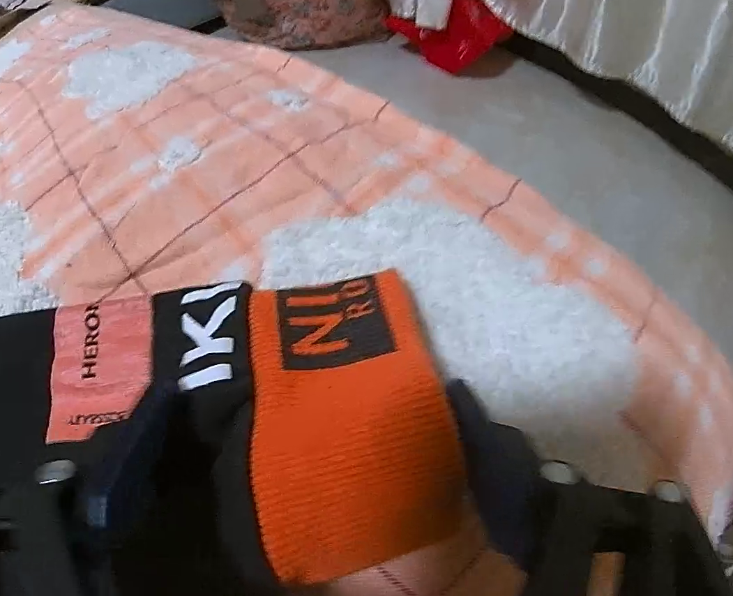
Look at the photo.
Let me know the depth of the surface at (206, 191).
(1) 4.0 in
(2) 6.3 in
2
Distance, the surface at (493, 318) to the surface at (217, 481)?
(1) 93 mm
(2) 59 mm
1
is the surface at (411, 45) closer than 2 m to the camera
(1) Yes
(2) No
1
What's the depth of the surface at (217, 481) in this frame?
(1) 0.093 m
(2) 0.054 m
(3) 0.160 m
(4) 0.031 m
1
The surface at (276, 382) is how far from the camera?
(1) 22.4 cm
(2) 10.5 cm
2
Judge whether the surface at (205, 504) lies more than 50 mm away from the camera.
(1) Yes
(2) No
1
